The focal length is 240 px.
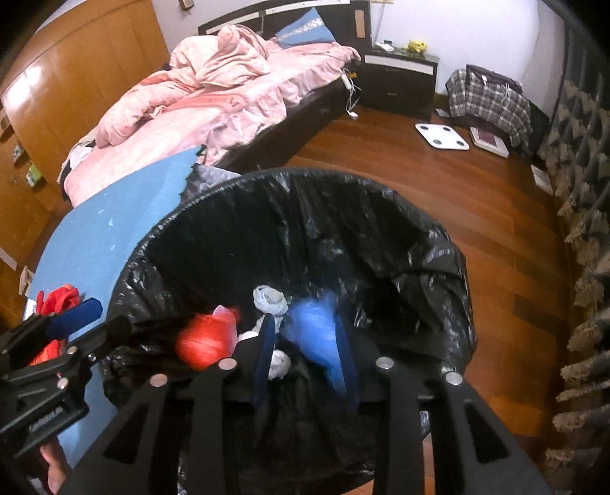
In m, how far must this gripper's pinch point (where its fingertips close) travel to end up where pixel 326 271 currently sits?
0.187

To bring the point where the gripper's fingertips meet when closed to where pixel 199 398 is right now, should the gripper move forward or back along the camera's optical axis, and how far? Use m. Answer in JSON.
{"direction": "back", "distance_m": 0.072}

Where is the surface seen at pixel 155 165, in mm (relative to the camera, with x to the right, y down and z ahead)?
(-310, -195, 384)

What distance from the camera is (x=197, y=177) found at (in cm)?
39.3

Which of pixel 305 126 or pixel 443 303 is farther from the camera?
pixel 305 126

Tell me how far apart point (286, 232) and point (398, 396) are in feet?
0.874

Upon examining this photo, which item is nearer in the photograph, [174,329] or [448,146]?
[174,329]

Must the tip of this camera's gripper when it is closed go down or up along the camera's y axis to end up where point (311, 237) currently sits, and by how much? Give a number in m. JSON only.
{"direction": "up", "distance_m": 0.065}

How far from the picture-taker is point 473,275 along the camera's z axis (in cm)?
68.6

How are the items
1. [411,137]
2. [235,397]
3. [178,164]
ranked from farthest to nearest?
[411,137], [178,164], [235,397]

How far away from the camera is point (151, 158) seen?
56.0cm

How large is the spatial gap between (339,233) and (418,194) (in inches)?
32.21

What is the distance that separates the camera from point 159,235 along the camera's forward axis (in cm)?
24.2

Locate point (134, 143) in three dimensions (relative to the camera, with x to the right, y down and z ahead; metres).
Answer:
(-0.677, -0.463, 0.660)

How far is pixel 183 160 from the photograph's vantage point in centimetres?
36.7

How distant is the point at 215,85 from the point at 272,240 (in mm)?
934

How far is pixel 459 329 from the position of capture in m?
0.134

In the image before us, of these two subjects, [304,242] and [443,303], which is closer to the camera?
[443,303]

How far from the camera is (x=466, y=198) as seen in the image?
34.28 inches

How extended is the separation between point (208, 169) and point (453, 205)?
0.957 metres

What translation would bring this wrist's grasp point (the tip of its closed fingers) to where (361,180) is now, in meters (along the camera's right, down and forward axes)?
(0.063, -0.126, 0.120)

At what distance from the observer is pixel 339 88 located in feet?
3.815

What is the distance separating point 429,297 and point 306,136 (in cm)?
124.0

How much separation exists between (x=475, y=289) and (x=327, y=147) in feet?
3.292

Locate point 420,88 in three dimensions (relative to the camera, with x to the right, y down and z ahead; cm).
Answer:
(74.0, -110.3, 106.5)

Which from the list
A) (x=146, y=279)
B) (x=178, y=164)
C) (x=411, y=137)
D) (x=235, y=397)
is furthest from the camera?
(x=411, y=137)

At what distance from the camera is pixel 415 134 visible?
117.2 cm
